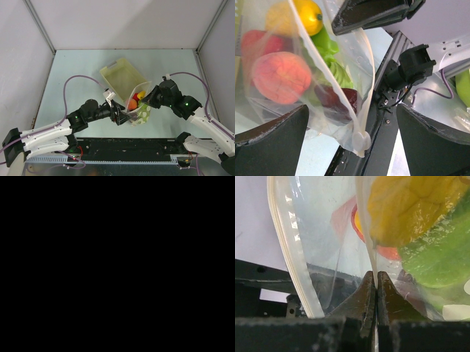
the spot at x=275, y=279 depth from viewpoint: 24 cm.
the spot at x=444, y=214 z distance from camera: 14 cm.
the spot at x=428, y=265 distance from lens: 16 cm.
